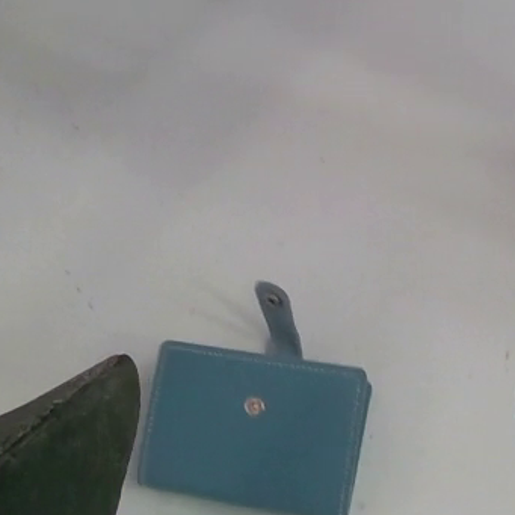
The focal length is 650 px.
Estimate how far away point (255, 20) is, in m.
0.538
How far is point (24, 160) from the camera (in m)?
0.454
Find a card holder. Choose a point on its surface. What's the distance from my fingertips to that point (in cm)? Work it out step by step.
Where the fingertips would meet: pixel (327, 370), depth ≈ 14.9 cm
Card holder: pixel (252, 431), depth ≈ 31.1 cm
Forward = object depth - fingertip depth = 31.1 - 14.9 = 16.2 cm
Right of the fingertips ≈ -3.7 cm
Down from the fingertips ≈ 4.9 cm
Straight-line distance = √(forward² + right² + down²) = √(16.2² + (-3.7)² + 4.9²) = 17.3 cm
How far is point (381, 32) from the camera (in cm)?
52.8
